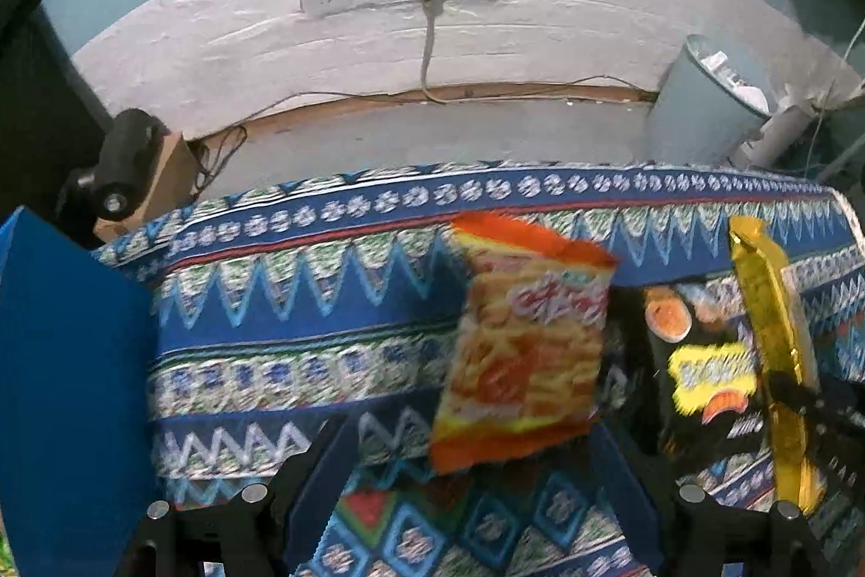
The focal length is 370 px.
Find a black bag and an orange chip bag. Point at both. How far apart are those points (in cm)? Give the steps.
Black bag: pixel (703, 371), depth ≈ 14.9 cm
Orange chip bag: pixel (529, 353), depth ≈ 13.8 cm
Offset in the image plane ≈ 8.8 cm
Depth offset = 14.9 − 13.8 = 1.1 cm
Total distance = √(offset in the image plane² + depth offset²) = √(8.8² + 1.1²) = 8.9 cm
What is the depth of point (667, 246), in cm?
20.0
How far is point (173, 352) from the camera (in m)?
0.142
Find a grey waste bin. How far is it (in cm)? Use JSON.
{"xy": [703, 100], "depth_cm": 49.9}
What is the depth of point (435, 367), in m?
0.172
